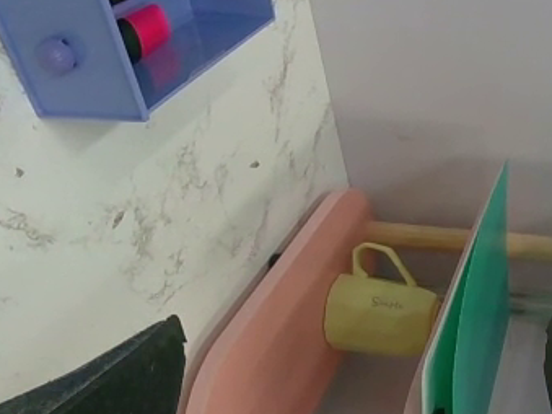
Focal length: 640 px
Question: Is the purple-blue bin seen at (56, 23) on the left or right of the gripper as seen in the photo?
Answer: left

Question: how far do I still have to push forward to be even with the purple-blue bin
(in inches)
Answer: approximately 8.3 inches

